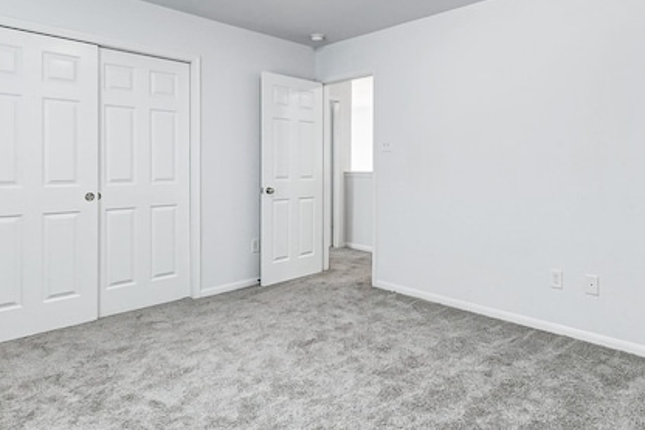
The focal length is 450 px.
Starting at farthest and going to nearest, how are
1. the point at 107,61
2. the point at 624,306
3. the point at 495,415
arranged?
the point at 107,61 → the point at 624,306 → the point at 495,415

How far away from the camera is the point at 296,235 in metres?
4.53

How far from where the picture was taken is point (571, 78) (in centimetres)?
271

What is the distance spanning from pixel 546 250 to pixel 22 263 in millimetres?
3516

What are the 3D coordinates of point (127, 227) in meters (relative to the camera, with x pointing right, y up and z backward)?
(-1.49, -0.08, -3.68)

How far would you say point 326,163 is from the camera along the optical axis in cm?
476

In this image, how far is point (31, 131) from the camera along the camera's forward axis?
3.14 m

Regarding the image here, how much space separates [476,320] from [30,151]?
130 inches

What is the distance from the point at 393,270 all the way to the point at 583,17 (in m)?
2.50

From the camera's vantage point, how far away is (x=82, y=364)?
277 cm

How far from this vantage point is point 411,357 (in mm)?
2679

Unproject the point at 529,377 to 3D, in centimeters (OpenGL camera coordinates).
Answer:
(111, -86, -236)

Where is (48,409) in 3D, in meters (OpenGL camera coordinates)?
(-1.24, -0.88, -2.29)

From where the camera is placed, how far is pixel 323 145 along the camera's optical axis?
4.69 meters

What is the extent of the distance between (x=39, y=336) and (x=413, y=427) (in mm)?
2586

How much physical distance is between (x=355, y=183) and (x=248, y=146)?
7.63ft

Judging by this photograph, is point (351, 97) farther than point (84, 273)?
Yes

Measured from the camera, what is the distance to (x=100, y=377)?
102 inches

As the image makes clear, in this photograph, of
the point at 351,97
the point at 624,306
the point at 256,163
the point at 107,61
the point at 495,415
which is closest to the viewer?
the point at 495,415

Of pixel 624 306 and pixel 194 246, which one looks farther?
pixel 194 246

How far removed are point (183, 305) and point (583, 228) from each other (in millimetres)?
3067

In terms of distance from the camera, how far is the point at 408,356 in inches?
106

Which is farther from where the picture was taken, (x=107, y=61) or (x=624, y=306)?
(x=107, y=61)
